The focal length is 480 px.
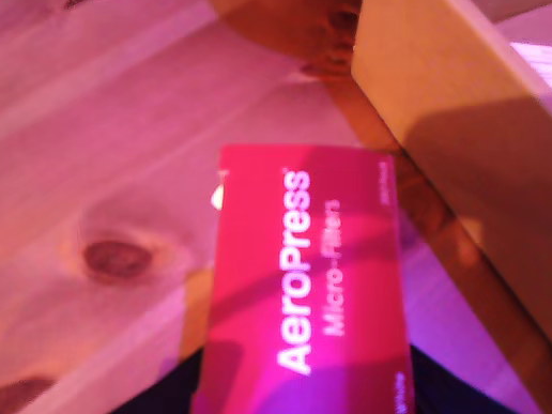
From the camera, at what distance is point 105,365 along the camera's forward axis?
0.149m

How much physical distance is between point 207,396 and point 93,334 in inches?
3.49

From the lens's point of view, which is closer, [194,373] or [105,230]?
[194,373]

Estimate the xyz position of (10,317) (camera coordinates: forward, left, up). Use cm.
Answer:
(15.5, 8.5, -3.5)

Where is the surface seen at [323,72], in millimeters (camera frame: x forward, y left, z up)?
(211, -21, 58)

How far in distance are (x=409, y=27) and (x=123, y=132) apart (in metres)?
0.111

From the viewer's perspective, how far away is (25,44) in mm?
211

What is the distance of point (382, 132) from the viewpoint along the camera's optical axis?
0.197m

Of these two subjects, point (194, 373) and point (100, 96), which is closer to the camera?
point (194, 373)

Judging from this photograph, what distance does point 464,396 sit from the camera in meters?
0.084

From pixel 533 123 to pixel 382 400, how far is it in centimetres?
8.9

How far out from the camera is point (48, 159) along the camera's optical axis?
0.603ft

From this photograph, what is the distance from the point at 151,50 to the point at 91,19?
33 mm

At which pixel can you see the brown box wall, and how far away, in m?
(475, 163), 0.155 m

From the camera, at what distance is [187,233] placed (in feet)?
0.562

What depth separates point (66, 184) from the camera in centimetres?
17.9

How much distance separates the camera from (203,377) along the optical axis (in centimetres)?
8.1

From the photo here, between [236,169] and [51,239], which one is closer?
[236,169]
